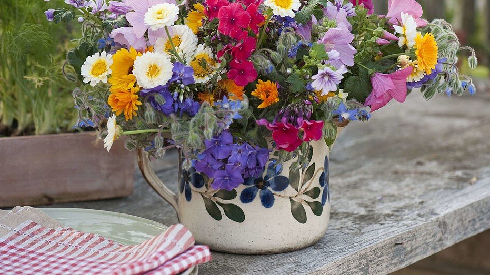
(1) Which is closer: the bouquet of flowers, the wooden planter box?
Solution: bouquet of flowers
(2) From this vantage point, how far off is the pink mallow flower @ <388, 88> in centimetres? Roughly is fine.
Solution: 111
